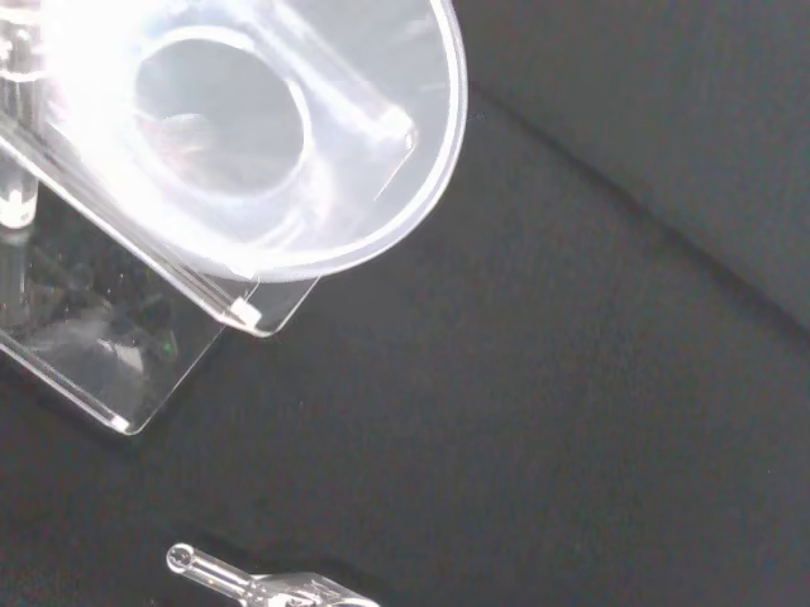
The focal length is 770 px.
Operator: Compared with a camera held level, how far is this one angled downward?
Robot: 60 degrees
